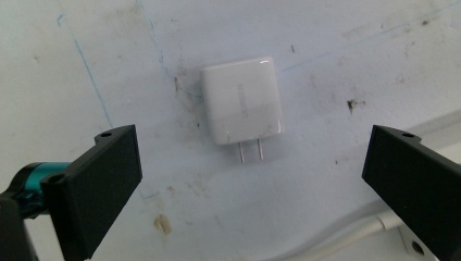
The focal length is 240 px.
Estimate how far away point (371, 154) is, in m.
0.095
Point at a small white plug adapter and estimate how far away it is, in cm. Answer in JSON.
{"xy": [239, 84], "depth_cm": 14.4}
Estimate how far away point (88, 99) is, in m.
0.171
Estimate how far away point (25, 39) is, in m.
0.168
